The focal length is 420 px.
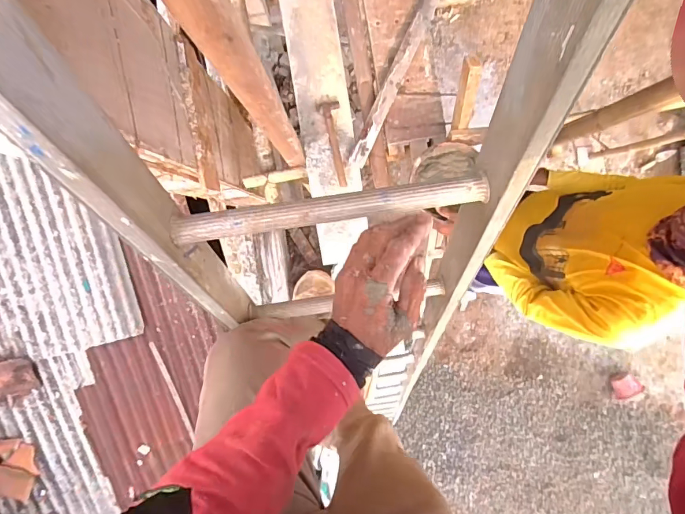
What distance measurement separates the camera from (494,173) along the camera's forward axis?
431 millimetres

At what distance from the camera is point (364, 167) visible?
4.979 feet

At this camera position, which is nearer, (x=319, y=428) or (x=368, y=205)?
(x=319, y=428)

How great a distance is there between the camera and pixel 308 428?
1.250 ft

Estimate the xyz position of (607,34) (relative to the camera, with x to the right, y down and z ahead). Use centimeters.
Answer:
(16.8, -14.0, 25.6)

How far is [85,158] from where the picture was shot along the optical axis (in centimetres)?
31.6

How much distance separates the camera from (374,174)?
1531 mm

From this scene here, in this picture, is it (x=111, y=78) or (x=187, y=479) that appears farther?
(x=111, y=78)

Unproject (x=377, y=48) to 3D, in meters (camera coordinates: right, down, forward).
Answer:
(0.124, -0.730, 1.473)

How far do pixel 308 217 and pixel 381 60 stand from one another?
3.966 feet

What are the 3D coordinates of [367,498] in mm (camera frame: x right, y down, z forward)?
(36, 339, 598)

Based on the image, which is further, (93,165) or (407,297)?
(407,297)

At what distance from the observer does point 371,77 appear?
148.9 cm

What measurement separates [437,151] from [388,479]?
3.295ft

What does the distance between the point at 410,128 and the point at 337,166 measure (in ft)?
1.01

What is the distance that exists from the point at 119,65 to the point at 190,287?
531 mm

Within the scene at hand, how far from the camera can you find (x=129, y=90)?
0.82 meters

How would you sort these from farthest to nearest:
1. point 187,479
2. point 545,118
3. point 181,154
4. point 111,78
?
point 181,154 > point 111,78 > point 187,479 > point 545,118

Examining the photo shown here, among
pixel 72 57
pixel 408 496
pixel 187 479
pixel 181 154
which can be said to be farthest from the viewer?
pixel 181 154

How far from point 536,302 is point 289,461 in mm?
922

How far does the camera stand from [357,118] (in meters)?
1.54

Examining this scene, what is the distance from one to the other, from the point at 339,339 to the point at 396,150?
4.067 feet

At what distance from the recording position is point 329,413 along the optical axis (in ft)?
1.28
